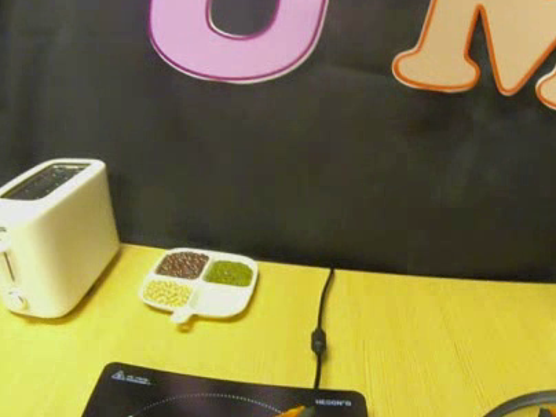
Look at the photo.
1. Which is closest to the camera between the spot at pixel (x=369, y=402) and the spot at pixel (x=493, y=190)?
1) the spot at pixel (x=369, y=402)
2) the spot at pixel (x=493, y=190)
1
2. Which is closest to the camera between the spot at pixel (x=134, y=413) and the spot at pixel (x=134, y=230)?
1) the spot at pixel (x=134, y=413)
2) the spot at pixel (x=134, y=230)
1
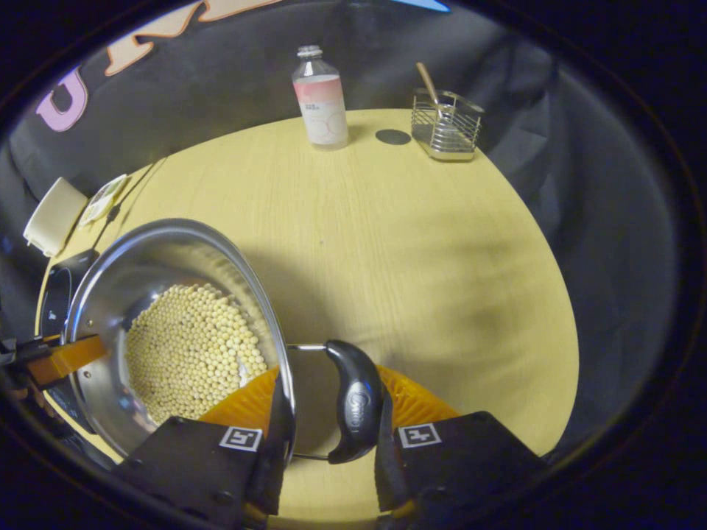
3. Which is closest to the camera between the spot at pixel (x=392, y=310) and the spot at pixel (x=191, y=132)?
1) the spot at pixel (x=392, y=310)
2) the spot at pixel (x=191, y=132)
1
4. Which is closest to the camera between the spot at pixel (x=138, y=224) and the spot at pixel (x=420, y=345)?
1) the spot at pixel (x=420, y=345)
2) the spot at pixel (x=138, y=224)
1
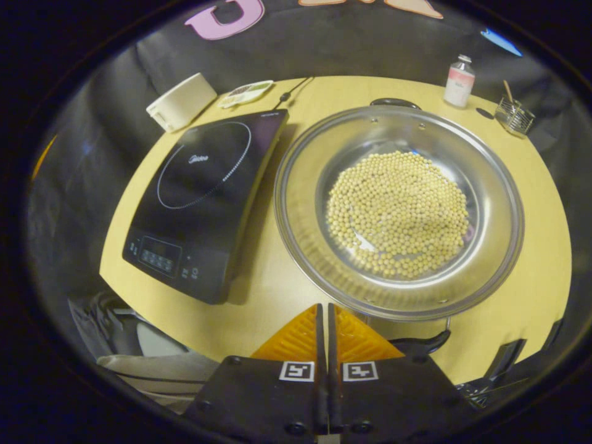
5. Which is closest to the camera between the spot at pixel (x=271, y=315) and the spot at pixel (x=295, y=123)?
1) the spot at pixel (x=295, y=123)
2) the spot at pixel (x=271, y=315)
2
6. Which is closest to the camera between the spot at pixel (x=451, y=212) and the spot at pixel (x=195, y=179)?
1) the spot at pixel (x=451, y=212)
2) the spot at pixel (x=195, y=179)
1
